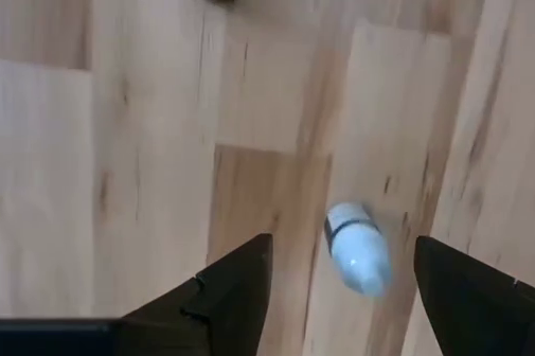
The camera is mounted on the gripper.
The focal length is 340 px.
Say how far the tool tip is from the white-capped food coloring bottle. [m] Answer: 0.008
